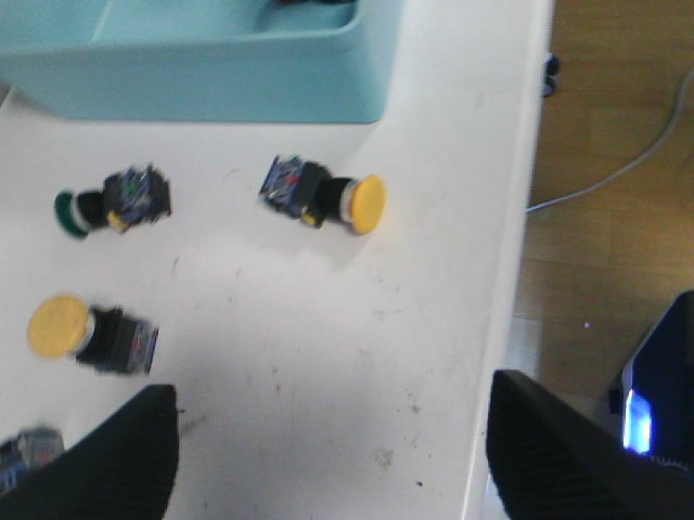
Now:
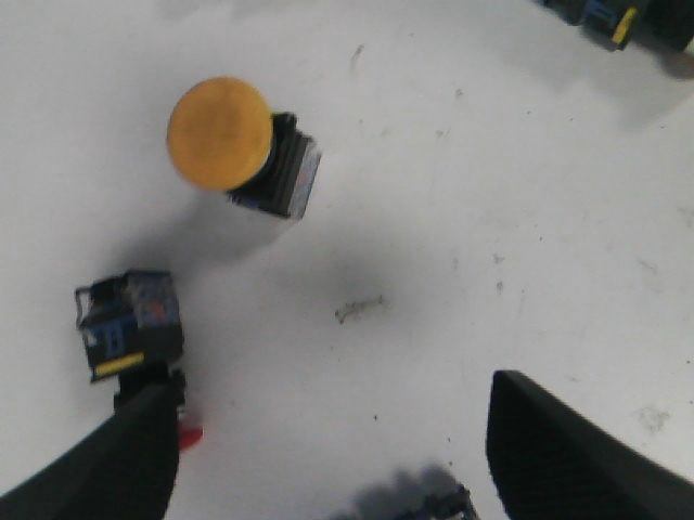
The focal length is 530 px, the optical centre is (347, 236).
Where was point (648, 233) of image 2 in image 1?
[359, 330]
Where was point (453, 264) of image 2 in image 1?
[247, 382]
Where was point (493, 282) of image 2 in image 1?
[274, 386]
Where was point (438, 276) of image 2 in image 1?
[238, 393]
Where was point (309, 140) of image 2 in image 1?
[139, 321]
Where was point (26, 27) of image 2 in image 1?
out of view
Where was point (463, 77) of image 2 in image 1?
[239, 261]
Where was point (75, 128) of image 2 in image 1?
out of view
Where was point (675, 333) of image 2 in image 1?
[386, 391]
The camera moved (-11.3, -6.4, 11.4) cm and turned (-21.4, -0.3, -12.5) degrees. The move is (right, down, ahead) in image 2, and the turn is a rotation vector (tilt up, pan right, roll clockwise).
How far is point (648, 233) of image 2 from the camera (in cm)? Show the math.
Same point in image 1: (359, 330)
Lens distortion: small
Without the rotation = (359, 330) rotated by (21.4, 0.3, 12.5) degrees = (363, 132)
Parallax in x = 363 - 648 = -285 px
Pixels from centre = 363 - 347 = 16 px
Depth = (focal length · move right - pixels from centre · move ahead) / parallax = (530 · (-11.3) - 16 · 11.4) / (-285) = (-5989 - 182.4) / (-285) = -6171.4 / (-285) = 21.7 cm
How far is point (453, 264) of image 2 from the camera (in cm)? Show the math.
Same point in image 1: (247, 382)
Lens distortion: small
Without the rotation = (247, 382) rotated by (21.4, 0.3, 12.5) degrees = (245, 158)
Parallax in x = 245 - 453 = -208 px
Pixels from centre = 245 - 347 = -102 px
Depth = (focal length · move right - pixels from centre · move ahead) / parallax = (530 · (-11.3) - (-102) · 11.4) / (-208) = (-5989 - (-1162.8)) / (-208) = -4826.2 / (-208) = 23.2 cm
